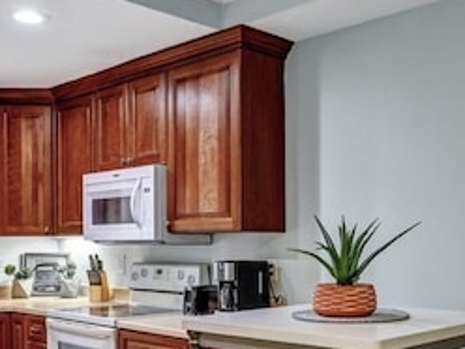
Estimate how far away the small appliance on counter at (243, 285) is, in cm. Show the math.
Edge pixels: (216, 285), (272, 285)
Physical span ~ 28.4 cm
Span in the image = 272 - 216 = 56 px
Focal length ~ 660 px
Depth = focal length * physical span / span in the image = 660 * 28.4 / 56 = 334.7 cm
